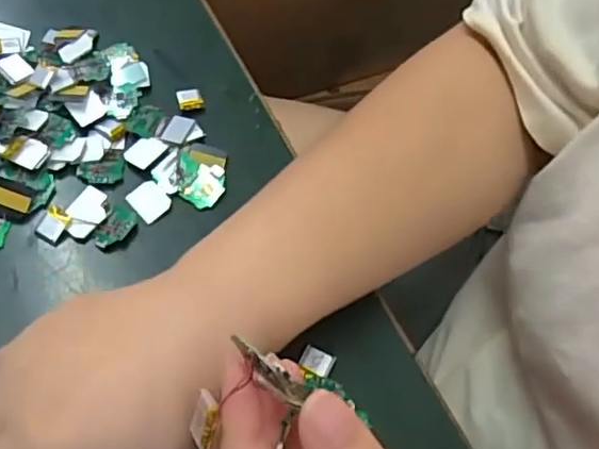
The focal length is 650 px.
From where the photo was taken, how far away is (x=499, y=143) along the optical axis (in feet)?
1.081

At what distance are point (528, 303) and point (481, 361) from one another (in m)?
0.080

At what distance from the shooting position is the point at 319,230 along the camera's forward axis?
0.941ft

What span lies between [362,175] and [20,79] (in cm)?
21.0

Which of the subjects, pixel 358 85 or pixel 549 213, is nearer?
pixel 549 213

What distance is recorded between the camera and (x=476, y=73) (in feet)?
1.116

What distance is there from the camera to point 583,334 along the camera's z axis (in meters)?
0.261

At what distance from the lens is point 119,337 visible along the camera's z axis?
0.245 m

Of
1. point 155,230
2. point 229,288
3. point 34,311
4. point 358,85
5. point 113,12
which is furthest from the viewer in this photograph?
point 358,85

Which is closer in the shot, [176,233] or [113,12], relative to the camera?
[176,233]

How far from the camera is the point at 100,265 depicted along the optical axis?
0.326 meters

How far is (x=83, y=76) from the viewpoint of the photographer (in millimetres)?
369

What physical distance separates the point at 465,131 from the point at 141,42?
0.677 ft

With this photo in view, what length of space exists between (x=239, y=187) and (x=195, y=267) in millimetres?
102

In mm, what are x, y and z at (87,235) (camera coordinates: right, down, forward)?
(-112, 6, 330)

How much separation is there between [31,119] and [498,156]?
0.816 ft

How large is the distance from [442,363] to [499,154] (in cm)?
13.6

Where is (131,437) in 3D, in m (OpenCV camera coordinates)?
(-0.062, 0.077, 0.235)

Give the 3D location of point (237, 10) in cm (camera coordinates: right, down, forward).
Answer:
(-5.6, -19.1, 56.0)

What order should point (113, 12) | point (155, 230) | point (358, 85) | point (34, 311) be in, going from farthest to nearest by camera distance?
point (358, 85), point (113, 12), point (155, 230), point (34, 311)

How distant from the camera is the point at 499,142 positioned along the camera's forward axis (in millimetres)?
330

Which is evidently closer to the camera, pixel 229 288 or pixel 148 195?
pixel 229 288

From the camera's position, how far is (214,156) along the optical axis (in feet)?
1.202
